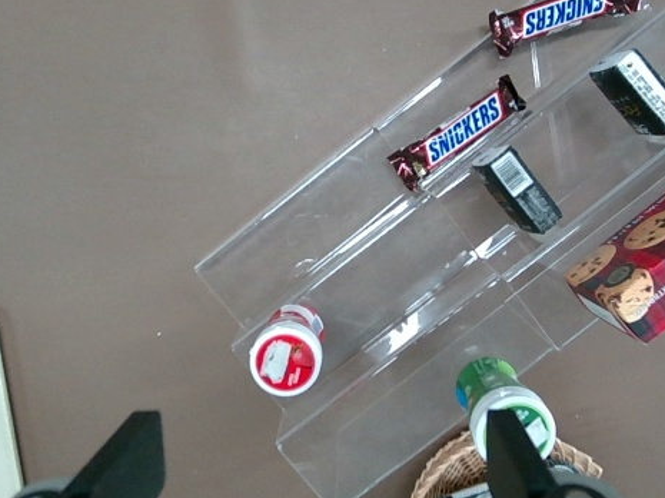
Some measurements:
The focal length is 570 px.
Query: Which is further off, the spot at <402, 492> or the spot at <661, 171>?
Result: The spot at <402, 492>.
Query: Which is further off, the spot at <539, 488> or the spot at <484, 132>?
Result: The spot at <484, 132>.
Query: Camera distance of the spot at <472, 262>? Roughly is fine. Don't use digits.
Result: Five hundred eighty-two millimetres.
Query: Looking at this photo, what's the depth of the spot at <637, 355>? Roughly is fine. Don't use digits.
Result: Five hundred ninety-seven millimetres.
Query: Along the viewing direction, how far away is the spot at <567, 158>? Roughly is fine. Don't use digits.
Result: Five hundred seventy-one millimetres.
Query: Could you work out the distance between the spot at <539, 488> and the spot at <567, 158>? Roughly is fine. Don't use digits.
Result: Five hundred twenty-eight millimetres.
